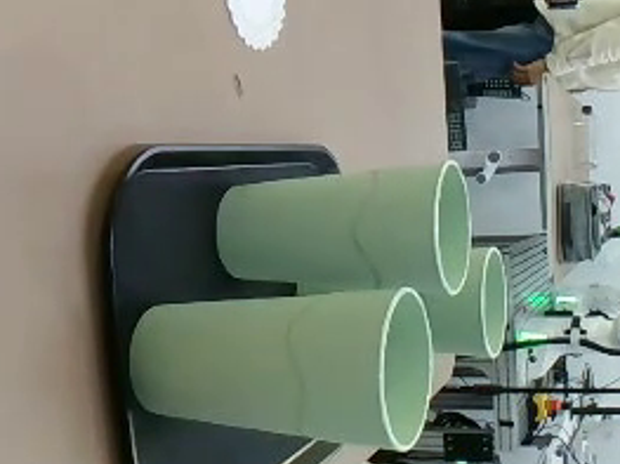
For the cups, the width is seventy-one millimetres.
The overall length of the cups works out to one hundred seventy-one millimetres.
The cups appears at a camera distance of four hundred nineteen millimetres.
